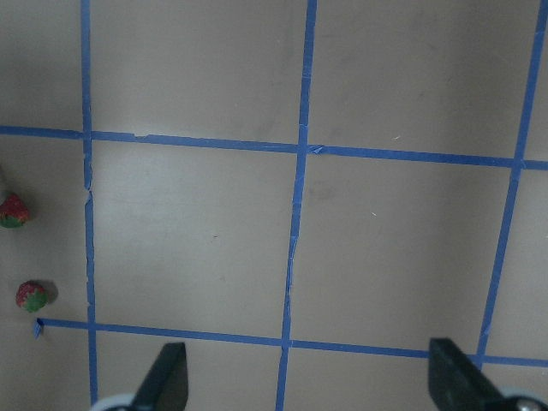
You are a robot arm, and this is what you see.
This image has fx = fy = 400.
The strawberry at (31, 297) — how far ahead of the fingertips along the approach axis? Close to 30 cm.
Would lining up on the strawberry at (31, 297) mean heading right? no
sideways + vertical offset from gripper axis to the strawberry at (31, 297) You'd move 30 cm left and 8 cm down.
